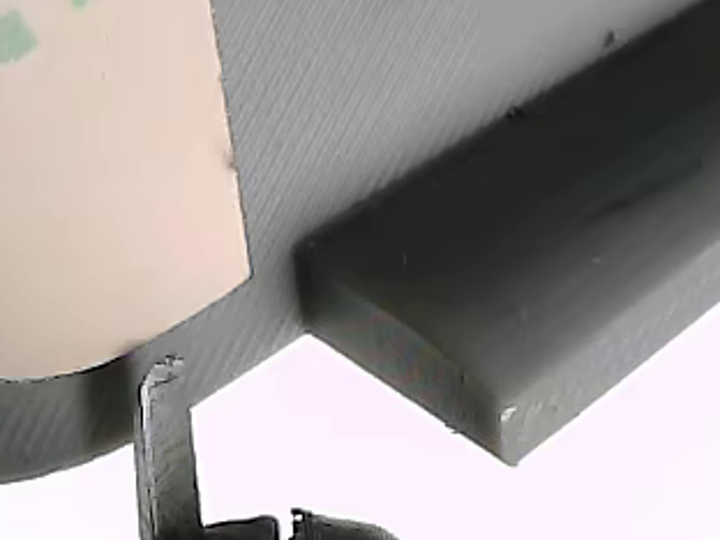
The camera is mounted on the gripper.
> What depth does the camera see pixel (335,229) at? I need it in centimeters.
roughly 11.9 centimeters
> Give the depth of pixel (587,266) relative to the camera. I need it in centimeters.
roughly 11.7 centimeters
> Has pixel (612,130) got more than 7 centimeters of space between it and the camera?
yes
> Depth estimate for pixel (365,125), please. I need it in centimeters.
roughly 11.9 centimeters
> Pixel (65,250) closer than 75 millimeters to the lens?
no
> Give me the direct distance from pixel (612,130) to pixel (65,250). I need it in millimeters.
roughly 49 millimeters
